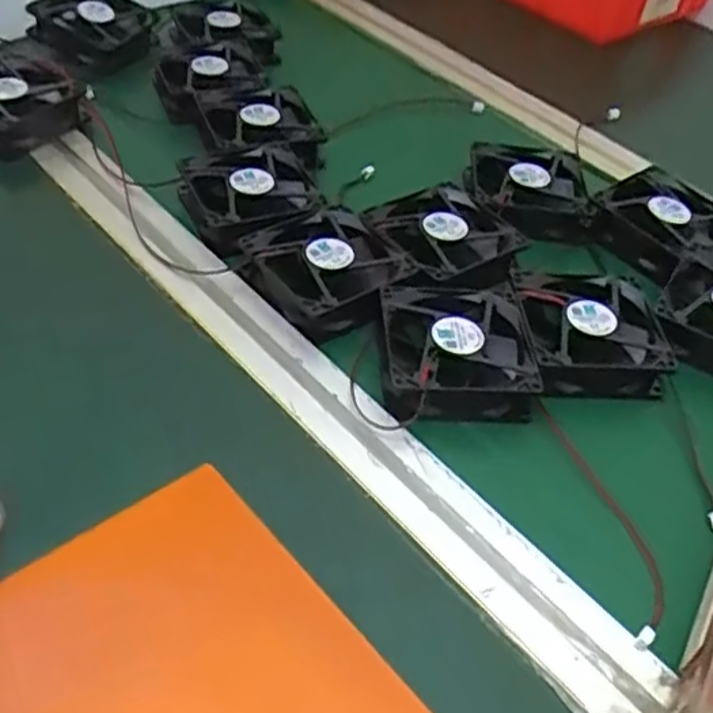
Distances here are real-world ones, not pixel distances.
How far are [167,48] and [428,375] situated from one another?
15.82 inches

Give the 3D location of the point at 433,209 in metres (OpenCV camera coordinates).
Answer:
(0.050, -0.094, 0.514)

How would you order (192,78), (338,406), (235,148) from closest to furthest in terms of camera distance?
(338,406), (235,148), (192,78)

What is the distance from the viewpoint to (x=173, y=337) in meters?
0.54

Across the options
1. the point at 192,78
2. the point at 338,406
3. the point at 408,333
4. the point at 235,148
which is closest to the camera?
the point at 338,406

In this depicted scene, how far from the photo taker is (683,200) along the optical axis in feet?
1.79

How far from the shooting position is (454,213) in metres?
0.51

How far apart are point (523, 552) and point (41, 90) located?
1.510 ft

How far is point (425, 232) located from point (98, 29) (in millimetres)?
343

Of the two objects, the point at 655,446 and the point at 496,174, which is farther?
the point at 496,174

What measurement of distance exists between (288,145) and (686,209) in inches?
10.83

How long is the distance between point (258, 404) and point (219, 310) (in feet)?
0.48

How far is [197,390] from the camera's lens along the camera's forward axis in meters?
0.59

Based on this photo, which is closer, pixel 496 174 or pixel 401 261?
pixel 401 261

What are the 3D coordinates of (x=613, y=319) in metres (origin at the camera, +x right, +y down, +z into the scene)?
(0.147, -0.021, 0.459)

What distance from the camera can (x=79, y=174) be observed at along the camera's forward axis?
56.2cm

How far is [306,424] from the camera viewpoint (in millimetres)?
413

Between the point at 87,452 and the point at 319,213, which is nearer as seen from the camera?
the point at 319,213

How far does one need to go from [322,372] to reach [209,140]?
216mm

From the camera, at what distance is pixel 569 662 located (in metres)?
0.33

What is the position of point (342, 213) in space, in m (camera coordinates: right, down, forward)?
(-0.009, -0.091, 0.510)

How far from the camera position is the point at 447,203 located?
1.701 feet

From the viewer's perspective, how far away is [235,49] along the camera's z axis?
653 mm
